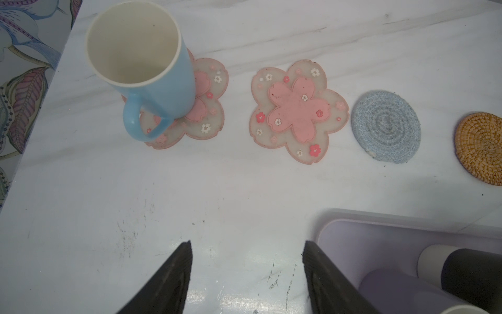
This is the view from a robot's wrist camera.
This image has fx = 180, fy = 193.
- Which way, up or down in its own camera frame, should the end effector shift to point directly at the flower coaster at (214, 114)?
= up
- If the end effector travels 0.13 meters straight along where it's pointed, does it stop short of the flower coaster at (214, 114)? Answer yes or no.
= yes
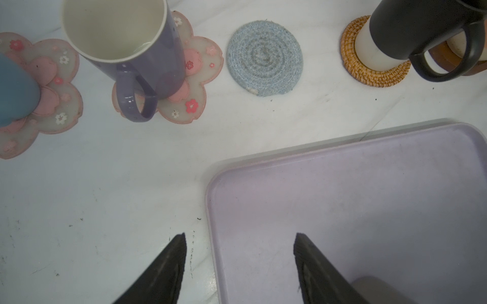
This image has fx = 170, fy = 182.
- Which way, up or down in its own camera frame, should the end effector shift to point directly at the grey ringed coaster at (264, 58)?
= up
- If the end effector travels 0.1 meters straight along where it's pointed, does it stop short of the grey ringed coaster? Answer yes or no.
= yes
